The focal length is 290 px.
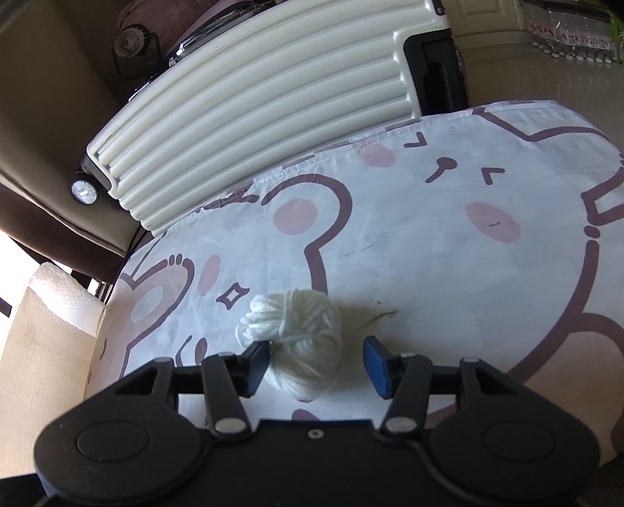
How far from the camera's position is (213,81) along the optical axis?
23.9cm

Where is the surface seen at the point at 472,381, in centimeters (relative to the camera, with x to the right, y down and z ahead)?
(4.5, 3.2, 7.2)

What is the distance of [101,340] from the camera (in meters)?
0.33

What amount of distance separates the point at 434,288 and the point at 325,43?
245 mm

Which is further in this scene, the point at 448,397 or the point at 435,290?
the point at 435,290

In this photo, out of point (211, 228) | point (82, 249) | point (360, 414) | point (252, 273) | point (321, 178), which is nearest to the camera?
point (360, 414)

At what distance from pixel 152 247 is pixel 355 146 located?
1.020 ft

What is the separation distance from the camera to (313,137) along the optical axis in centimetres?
30.4

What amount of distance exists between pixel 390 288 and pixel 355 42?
9.31 inches

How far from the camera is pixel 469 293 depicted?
162 mm

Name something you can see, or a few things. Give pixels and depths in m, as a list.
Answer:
- woolly white yarn ball [300, 335]: 0.129 m

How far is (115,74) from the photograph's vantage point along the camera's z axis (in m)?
0.40

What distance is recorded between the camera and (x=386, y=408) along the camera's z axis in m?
0.14

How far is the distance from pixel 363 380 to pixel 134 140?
35.2 centimetres

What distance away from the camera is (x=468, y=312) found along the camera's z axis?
0.16 metres

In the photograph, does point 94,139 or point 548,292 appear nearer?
point 548,292

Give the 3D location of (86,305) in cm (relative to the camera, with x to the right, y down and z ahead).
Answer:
(-37.5, 5.8, 35.9)

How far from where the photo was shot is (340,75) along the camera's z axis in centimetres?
24.7
